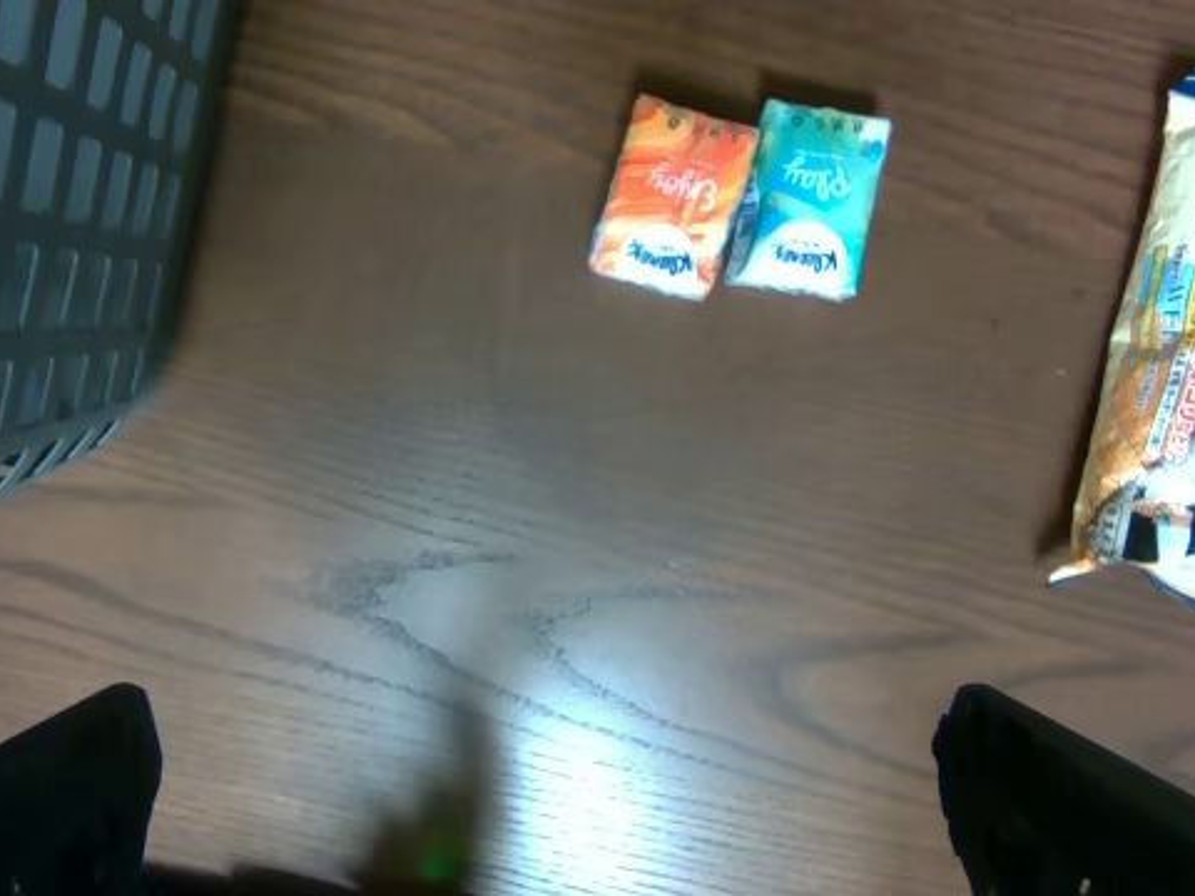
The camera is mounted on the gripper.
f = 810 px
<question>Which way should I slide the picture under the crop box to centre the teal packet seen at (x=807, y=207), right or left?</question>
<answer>left</answer>
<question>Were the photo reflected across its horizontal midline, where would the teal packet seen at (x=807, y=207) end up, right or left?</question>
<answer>right</answer>
